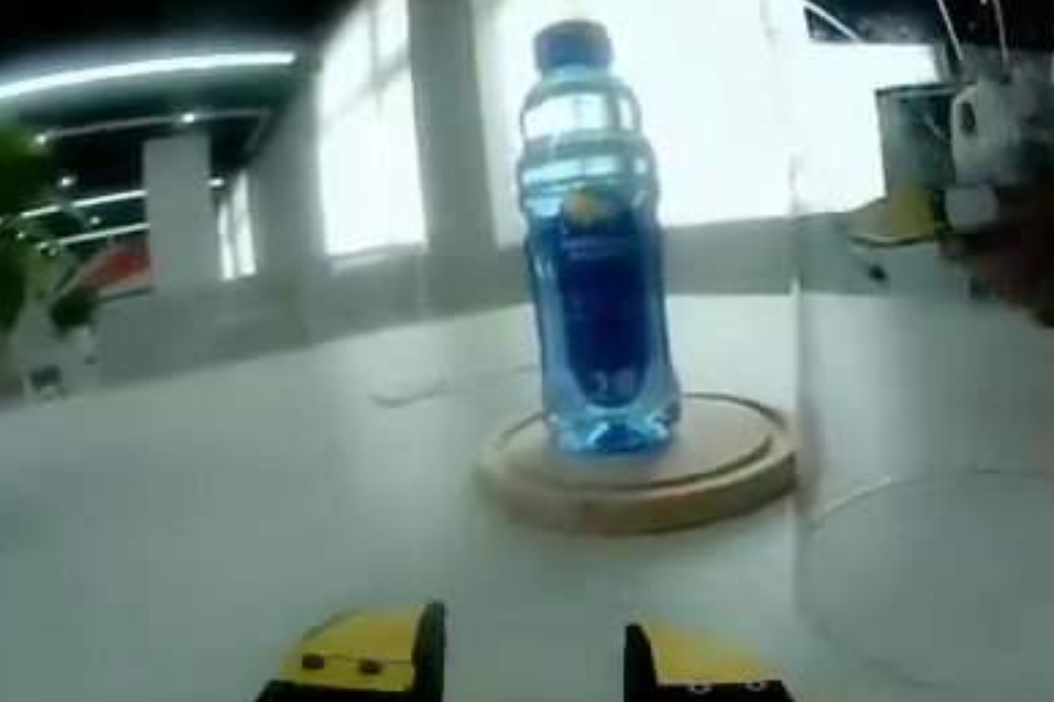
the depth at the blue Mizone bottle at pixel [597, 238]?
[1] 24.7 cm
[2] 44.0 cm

1

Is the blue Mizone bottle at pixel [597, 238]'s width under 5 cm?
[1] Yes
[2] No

2

